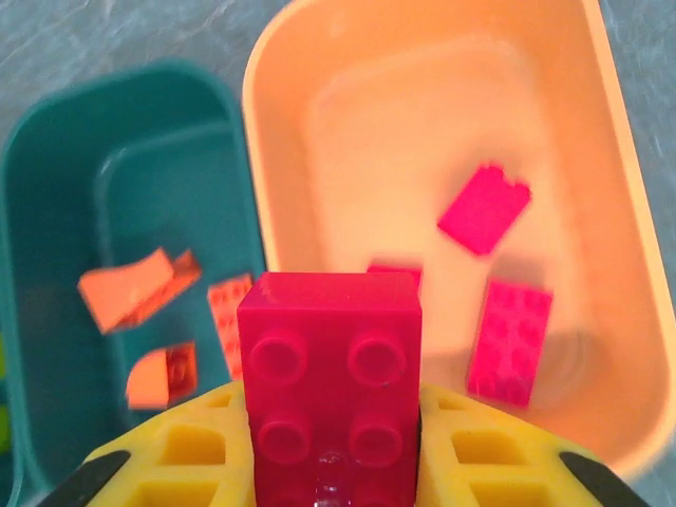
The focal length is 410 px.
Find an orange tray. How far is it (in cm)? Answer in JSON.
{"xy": [378, 100], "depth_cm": 25.2}
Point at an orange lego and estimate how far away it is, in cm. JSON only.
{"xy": [123, 295], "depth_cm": 25.8}
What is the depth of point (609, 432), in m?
0.171
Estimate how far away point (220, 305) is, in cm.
26.6
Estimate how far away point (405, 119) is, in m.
0.249
